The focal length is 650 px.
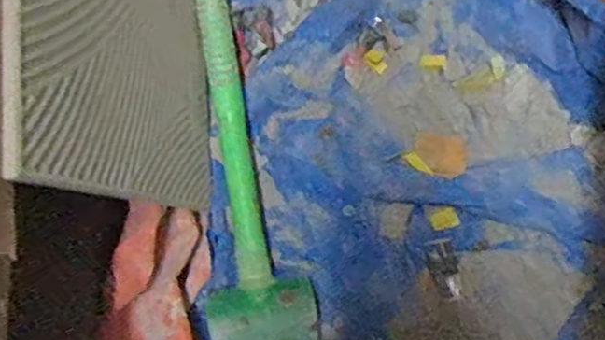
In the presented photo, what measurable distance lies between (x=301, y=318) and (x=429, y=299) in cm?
13.0

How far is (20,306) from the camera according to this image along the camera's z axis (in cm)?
46.6

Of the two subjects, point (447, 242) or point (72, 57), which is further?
point (447, 242)

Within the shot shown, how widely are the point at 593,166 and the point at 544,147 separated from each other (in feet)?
0.165

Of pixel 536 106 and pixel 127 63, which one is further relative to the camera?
pixel 536 106

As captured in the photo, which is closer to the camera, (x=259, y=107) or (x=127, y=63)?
(x=127, y=63)

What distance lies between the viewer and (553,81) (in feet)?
2.122

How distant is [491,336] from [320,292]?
165 mm

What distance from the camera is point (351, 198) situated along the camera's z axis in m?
0.630

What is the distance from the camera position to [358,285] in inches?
23.80

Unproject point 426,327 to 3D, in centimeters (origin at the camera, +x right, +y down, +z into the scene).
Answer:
(11.5, 14.6, 59.7)

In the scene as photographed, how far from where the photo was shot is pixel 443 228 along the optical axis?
2.046 ft

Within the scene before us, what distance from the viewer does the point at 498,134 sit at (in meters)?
0.647

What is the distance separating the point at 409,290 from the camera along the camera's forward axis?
1.994 feet

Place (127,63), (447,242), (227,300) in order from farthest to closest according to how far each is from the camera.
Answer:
1. (447,242)
2. (227,300)
3. (127,63)

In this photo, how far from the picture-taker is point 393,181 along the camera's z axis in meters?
0.632

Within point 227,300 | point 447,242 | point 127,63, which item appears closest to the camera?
point 127,63

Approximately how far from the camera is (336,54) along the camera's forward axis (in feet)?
2.179

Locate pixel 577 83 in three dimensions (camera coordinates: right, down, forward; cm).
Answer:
(27.5, -8.6, 63.8)

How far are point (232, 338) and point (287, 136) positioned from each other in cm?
20.8

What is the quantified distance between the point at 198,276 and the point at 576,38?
0.429 metres

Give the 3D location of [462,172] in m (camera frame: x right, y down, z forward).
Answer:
(0.159, 0.002, 0.636)

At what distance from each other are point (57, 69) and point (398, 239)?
355 millimetres
